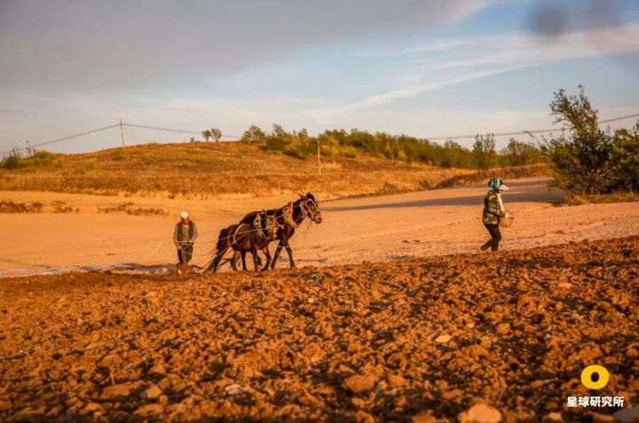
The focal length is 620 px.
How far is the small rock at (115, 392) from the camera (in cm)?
641.8
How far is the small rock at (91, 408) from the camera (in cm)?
597.7
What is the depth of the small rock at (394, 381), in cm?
604.3
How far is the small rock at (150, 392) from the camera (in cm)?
625.8
